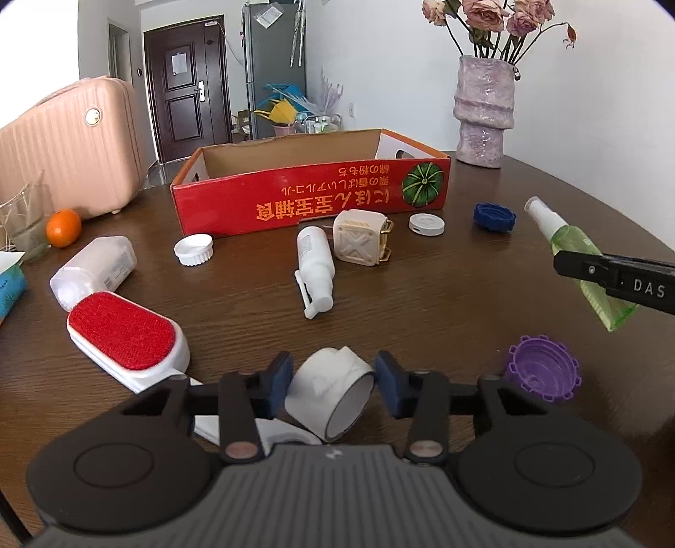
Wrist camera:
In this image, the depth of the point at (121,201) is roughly 16.5 inches.
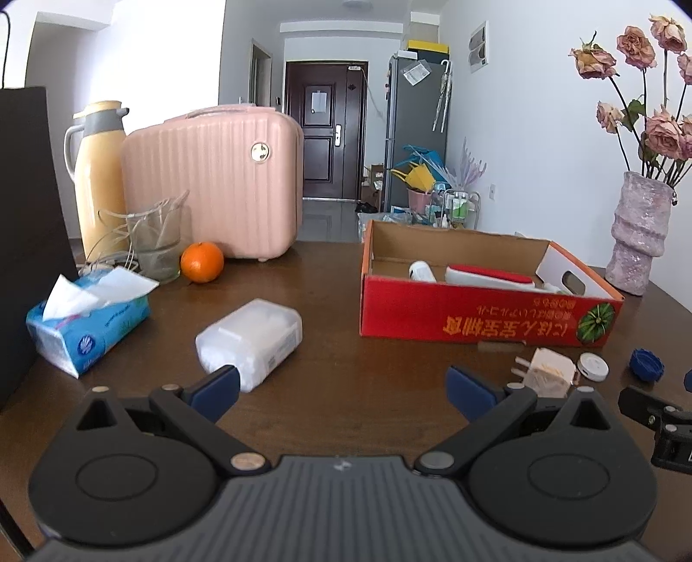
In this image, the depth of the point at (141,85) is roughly 80.9 inches.
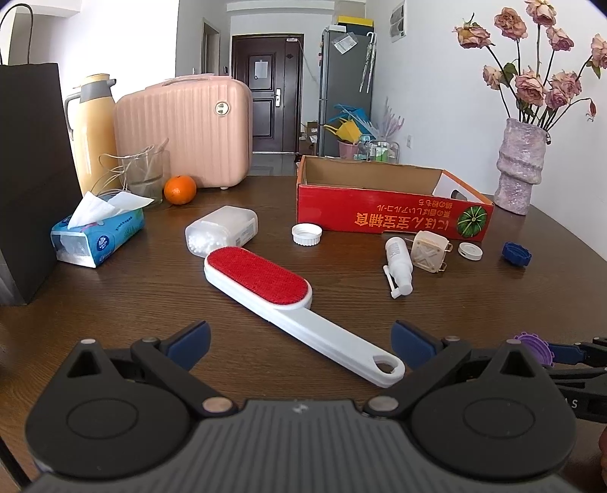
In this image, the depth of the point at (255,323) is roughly 10.1 inches.
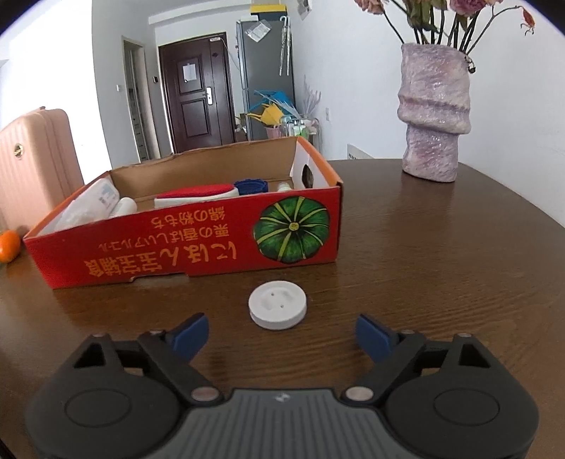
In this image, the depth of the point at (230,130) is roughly 162.7 inches.
